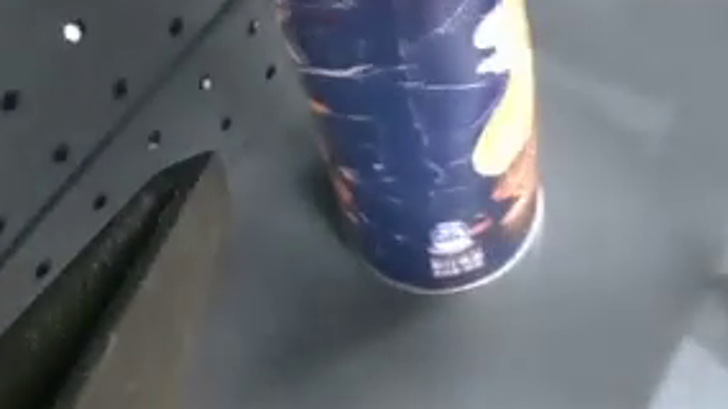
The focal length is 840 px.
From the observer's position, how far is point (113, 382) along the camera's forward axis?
91 millimetres

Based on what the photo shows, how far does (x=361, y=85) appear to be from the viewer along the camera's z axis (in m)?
0.17

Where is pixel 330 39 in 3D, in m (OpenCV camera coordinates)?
(-0.005, -0.030, 0.155)

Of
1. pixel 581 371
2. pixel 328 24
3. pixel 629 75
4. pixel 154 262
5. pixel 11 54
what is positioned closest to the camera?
pixel 154 262

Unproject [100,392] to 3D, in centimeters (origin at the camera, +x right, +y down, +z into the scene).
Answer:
(-2.6, 1.9, 8.8)

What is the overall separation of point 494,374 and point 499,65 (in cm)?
11.5

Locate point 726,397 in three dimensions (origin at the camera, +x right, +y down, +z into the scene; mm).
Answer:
(110, 59, 238)

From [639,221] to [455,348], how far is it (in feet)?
0.25

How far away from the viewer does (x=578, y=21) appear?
31.3cm

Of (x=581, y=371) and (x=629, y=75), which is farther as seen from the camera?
(x=629, y=75)

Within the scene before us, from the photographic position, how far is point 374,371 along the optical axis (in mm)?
253

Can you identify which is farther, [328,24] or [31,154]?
[31,154]

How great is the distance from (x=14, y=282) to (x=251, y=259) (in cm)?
6.9

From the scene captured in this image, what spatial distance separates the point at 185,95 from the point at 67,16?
5.1 centimetres

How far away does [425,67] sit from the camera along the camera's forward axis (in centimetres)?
15.8

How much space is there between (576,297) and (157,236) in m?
0.18

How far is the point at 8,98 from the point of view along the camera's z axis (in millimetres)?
213

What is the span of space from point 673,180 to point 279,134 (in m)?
0.14

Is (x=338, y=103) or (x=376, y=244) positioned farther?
(x=376, y=244)

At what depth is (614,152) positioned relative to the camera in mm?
284

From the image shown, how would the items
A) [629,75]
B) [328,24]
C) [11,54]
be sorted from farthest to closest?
[629,75] → [11,54] → [328,24]

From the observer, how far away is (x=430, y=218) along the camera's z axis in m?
0.21

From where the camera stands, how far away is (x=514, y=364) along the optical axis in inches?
9.85
